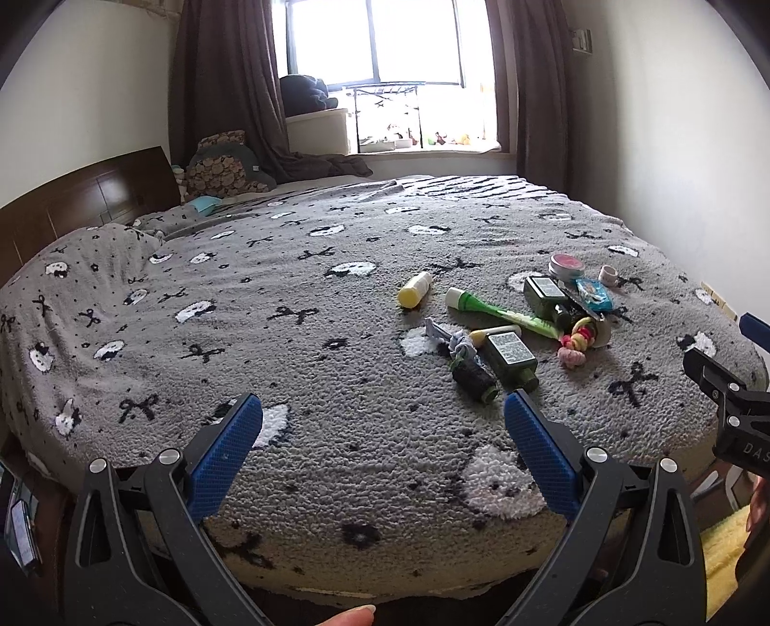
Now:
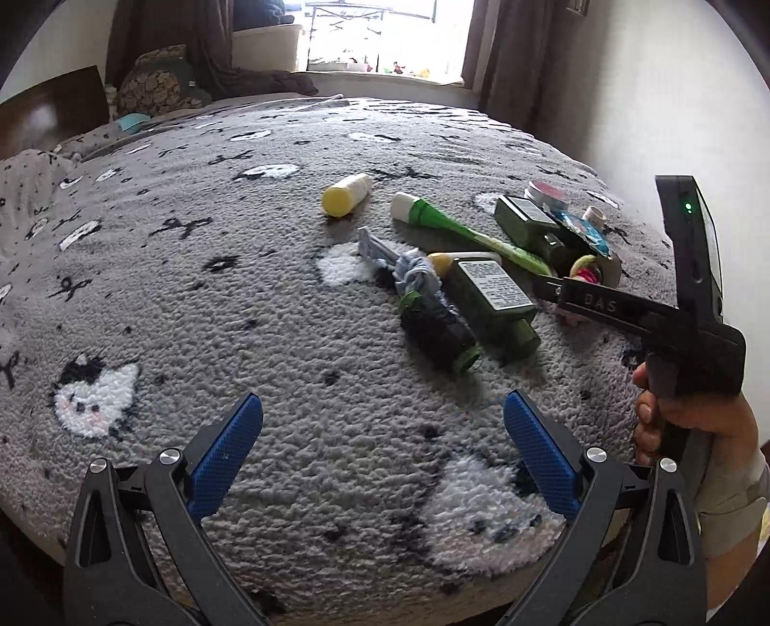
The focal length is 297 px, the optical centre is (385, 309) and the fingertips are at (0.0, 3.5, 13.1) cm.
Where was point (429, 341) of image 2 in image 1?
[468, 385]
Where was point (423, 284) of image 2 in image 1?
[465, 352]
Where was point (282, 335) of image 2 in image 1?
[383, 386]
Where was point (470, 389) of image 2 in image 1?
[493, 411]
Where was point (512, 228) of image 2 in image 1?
[533, 303]
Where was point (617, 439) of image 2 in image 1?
[596, 440]
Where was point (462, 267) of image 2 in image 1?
[490, 339]
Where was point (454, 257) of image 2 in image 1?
[487, 332]
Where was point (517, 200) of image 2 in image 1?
[538, 279]
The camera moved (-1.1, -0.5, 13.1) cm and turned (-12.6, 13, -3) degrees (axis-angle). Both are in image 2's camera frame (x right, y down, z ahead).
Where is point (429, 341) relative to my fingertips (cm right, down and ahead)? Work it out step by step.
Same point in image 1: (468, 385)
Lens distortion: too large to triangulate
Depth ≈ 16.2 cm
Right of the camera = (x − centre x) × depth / focal length = (429 − 385) × 16.2 / 297 = 2.4 cm
Down from the camera = (y − centre y) × depth / focal length = (341 − 309) × 16.2 / 297 = 1.7 cm
Offset = (right, down, depth) − fingertips = (2.4, 1.7, 16.2) − (0.0, 3.5, 13.1) = (2.4, -1.8, 3.1) cm
Would closing now pinch that exact spot? no
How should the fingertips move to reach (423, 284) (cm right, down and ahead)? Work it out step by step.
Same point in image 1: (465, 352)
Lens distortion: too large to triangulate
Depth ≈ 18.4 cm
Right of the camera = (x − centre x) × depth / focal length = (423 − 385) × 18.4 / 297 = 2.4 cm
Down from the camera = (y − centre y) × depth / focal length = (284 − 309) × 18.4 / 297 = -1.5 cm
Offset = (right, down, depth) − fingertips = (2.4, -1.5, 18.4) − (0.0, 3.5, 13.1) = (2.4, -5.0, 5.3) cm
Would closing now pinch that exact spot? no
